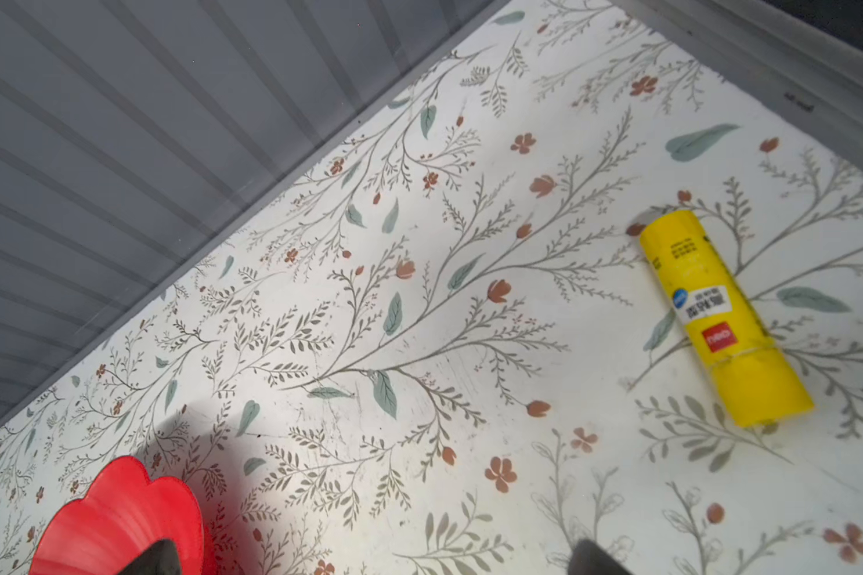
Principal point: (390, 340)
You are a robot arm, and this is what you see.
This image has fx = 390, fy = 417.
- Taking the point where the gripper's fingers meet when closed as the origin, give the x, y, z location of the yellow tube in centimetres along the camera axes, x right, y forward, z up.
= (15.6, 6.1, 3.0)
